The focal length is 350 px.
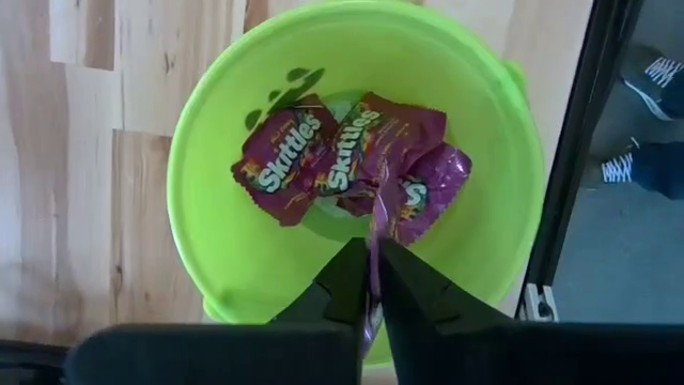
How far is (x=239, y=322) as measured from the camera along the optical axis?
146 mm

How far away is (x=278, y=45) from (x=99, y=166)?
19.3cm

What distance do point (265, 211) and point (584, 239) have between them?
1.221 m

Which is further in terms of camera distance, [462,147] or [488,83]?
[462,147]

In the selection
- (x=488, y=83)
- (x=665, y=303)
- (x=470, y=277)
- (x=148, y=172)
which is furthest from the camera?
(x=665, y=303)

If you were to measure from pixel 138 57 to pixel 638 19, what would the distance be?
336mm

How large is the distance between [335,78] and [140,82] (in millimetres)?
143

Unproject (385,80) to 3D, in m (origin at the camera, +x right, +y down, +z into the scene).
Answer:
(0.023, -0.063, 0.190)

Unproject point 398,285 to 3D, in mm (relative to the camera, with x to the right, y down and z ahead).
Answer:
(12, 20, 79)

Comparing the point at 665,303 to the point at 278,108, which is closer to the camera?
the point at 278,108

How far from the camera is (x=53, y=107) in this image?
0.798 ft

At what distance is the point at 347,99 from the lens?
0.709 feet

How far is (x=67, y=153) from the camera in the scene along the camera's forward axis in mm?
249

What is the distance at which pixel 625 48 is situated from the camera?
0.748 feet

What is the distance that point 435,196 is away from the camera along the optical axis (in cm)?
19.9

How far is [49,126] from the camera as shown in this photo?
24.6 centimetres

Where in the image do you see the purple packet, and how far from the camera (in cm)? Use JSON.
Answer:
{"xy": [375, 237], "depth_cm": 10.4}

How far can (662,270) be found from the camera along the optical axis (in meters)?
1.120
